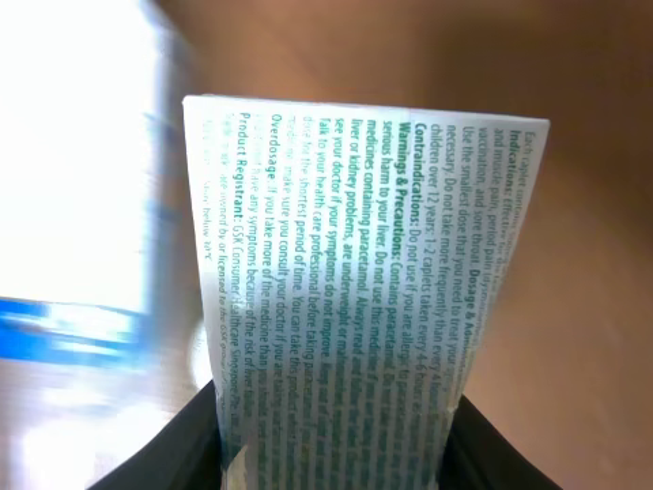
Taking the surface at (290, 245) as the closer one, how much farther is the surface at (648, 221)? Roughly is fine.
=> The additional distance from the camera to the surface at (648, 221), beyond the surface at (290, 245), is 14 cm.
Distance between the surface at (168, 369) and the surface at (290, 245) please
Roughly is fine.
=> Measured in 3D, the distance from the surface at (168, 369) to the surface at (290, 245) is 20 cm.
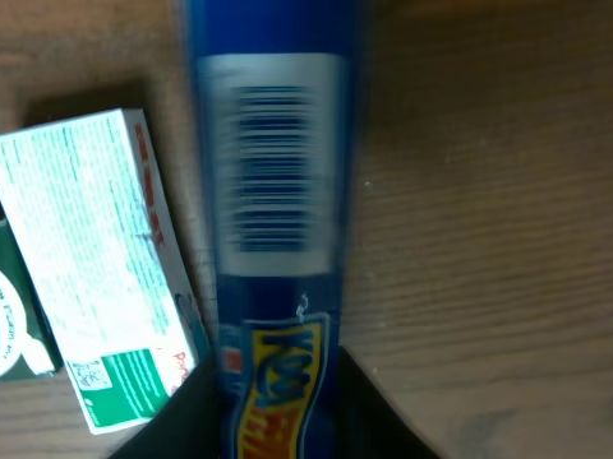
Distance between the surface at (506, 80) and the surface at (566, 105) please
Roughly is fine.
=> Measured in 3D, the distance from the surface at (506, 80) to the surface at (566, 105) is 3 cm.
